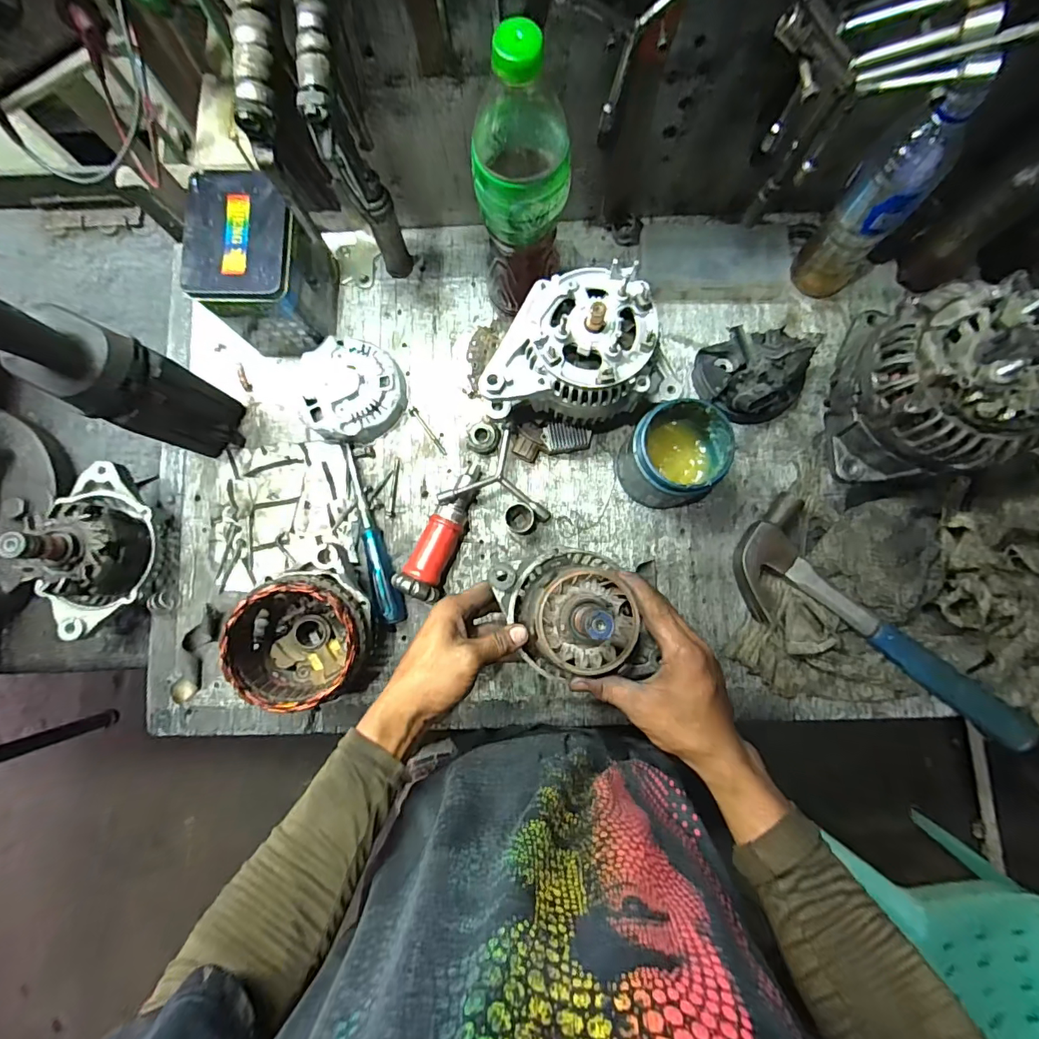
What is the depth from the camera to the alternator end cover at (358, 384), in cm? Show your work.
Opposite edges: (297, 391), (407, 391)
Real span across the line of sight ≈ 12.3 cm
Span in pixels = 407 - 297 = 110 px
Focal length ≈ 470 px
Distance = focal length × real span / span in pixels = 470 × 12.3 / 110 = 52.6 cm
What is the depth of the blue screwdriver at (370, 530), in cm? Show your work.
Opposite edges: (343, 447), (401, 621)
Real span across the line of sight ≈ 20.0 cm
Span in pixels = √((401 - 343)² + (621 - 447)²) = 183 px
Distance = focal length × real span / span in pixels = 470 × 20.0 / 183 = 51.4 cm
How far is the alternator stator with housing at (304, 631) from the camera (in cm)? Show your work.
Opposite edges: (218, 639), (372, 639)
Real span across the line of sight ≈ 14.8 cm
Span in pixels = 372 - 218 = 154 px
Distance = focal length × real span / span in pixels = 470 × 14.8 / 154 = 45.2 cm
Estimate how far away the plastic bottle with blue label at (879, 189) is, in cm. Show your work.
Opposite edges: (975, 82), (804, 295)
Real span across the line of sight ≈ 26.3 cm
Span in pixels = √((975 - 804)² + (295 - 82)²) = 273 px
Distance = focal length × real span / span in pixels = 470 × 26.3 / 273 = 45.3 cm
